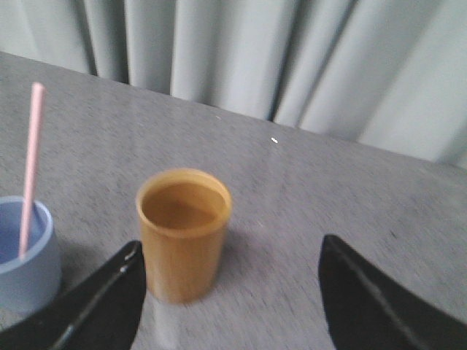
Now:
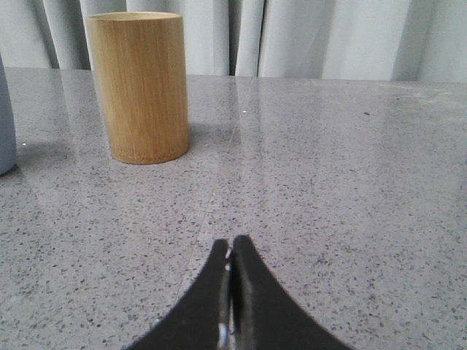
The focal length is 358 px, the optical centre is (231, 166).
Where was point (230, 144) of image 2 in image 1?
[254, 276]
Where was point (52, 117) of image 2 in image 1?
[93, 189]
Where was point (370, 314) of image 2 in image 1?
out of view
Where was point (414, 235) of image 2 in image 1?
out of view
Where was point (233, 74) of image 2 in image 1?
[273, 116]
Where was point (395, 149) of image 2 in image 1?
hidden
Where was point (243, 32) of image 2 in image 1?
[293, 85]
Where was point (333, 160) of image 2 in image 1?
hidden
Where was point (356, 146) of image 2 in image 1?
hidden
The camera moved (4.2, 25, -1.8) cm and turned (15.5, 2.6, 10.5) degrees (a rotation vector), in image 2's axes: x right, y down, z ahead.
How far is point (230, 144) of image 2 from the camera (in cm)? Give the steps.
Same point in image 1: (254, 276)
Lens distortion: small
Without the rotation = (254, 276) rotated by (-15.5, -2.6, -10.5) degrees = (271, 388)
Disparity in y = 388 - 144 = 244 px
Pixels from centre = 388 - 166 = 222 px
Depth = (focal length * move down - pixels from centre * move ahead) / disparity = (358 * 25 - 222 * (-1.8)) / 244 = (8950 - (-399.6)) / 244 = 9349.6 / 244 = 38.3 cm
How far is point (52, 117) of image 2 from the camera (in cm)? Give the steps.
Same point in image 1: (93, 189)
Lens distortion: small
Without the rotation = (93, 189) rotated by (-15.5, -2.6, -10.5) degrees = (80, 321)
Disparity in y = 321 - 117 = 204 px
Pixels from centre = 321 - 166 = 155 px
Depth = (focal length * move down - pixels from centre * move ahead) / disparity = (358 * 25 - 155 * (-1.8)) / 204 = (8950 - (-279)) / 204 = 9229 / 204 = 45.2 cm
